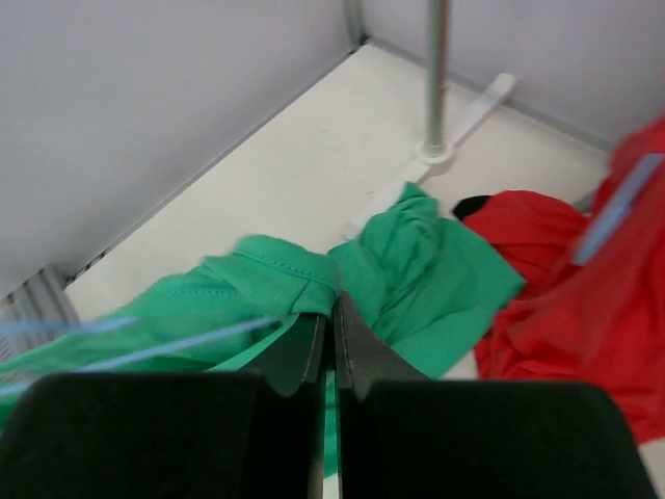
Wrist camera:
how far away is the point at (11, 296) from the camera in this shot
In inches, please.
Around 26.2 in

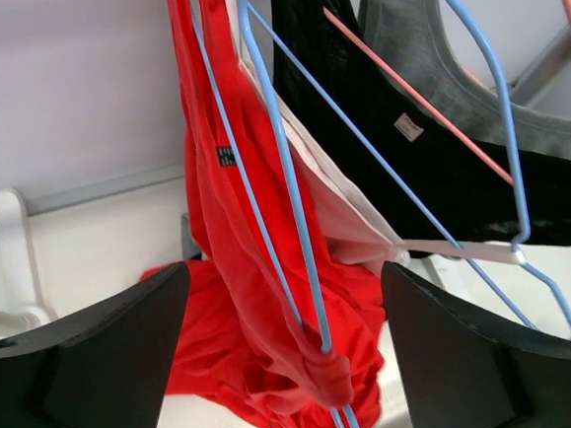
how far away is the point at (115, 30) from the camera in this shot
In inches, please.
Around 14.0 in

